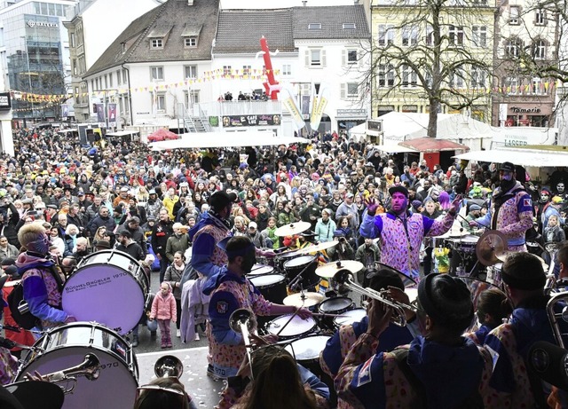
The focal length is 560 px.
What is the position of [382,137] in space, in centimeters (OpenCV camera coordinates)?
(443, -302, 2489)

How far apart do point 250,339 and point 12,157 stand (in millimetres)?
30696

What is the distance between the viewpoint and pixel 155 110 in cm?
4628

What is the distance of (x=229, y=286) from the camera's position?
4.07 m

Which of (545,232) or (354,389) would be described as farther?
(545,232)

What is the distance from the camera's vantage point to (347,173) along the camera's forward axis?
19.5 meters

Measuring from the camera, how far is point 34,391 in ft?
8.78

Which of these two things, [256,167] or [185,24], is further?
[185,24]

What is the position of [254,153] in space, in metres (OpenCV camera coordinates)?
(-1.28, -2.18, 23.94)

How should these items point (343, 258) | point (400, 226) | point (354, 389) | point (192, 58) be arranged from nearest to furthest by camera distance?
point (354, 389), point (400, 226), point (343, 258), point (192, 58)

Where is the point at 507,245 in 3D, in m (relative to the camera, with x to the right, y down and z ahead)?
(2.32, 0.43, 5.79)

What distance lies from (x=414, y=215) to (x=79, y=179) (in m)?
14.9

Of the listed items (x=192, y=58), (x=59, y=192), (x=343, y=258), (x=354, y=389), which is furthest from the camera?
(x=192, y=58)

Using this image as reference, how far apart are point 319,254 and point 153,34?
43863 millimetres

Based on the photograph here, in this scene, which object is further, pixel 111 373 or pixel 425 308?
pixel 111 373

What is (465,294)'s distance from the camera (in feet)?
8.30

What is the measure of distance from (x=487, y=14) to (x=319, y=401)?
136 feet

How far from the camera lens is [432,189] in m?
13.4

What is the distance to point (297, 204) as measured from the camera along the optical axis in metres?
12.4

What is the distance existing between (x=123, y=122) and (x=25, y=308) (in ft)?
149

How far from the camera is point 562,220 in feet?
36.1

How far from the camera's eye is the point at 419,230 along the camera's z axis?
5.82 m

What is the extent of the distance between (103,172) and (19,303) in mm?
15589
